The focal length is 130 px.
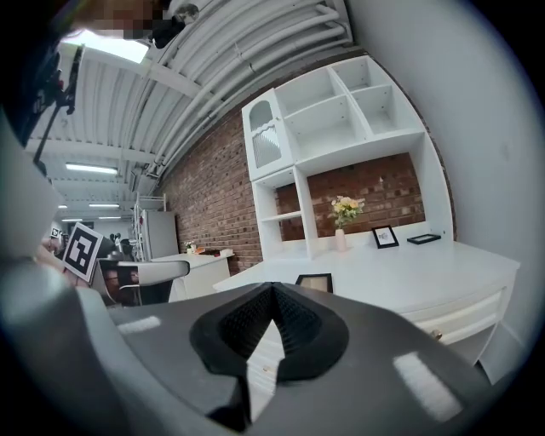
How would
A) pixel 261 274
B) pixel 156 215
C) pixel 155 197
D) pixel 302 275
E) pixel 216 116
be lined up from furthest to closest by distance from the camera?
pixel 155 197, pixel 156 215, pixel 216 116, pixel 261 274, pixel 302 275

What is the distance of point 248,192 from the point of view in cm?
119.2

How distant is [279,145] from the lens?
2.154ft

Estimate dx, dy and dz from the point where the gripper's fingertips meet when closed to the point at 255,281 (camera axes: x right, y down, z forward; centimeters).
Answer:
(-6.3, 19.6, 37.0)

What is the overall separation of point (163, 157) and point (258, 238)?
97.98 inches

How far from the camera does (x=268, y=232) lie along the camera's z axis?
2.636 feet

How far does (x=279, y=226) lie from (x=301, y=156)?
550 mm

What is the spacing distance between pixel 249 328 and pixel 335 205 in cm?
69.9

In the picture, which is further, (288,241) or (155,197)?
(155,197)

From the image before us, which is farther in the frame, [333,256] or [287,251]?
[287,251]

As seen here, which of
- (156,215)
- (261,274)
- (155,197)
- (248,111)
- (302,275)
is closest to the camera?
(302,275)

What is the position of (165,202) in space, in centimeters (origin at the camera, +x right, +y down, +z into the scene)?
(-227.8, -35.0, 226.8)

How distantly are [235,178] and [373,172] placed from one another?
1201 millimetres

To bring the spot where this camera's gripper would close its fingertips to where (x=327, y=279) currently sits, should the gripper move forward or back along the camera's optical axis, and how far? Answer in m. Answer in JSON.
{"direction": "forward", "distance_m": 0.258}

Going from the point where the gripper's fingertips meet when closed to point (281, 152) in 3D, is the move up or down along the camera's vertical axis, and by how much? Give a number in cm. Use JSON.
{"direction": "up", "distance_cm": 41.1}

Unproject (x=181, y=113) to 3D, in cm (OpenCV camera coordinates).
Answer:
(-140.6, -162.8, 140.8)

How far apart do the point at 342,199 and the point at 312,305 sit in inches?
26.81

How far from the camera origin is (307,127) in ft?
2.403

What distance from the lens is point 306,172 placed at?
763 mm

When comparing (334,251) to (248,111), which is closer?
(334,251)

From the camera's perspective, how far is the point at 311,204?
2.604 ft

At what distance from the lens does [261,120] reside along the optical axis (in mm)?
721

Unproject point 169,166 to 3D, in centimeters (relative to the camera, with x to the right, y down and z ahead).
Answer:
(-226.2, -115.0, 227.6)

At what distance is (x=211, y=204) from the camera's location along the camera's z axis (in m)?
1.489

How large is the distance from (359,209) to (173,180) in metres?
3.078

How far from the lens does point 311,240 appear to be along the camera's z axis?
645mm

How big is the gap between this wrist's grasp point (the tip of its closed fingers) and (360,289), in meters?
0.335
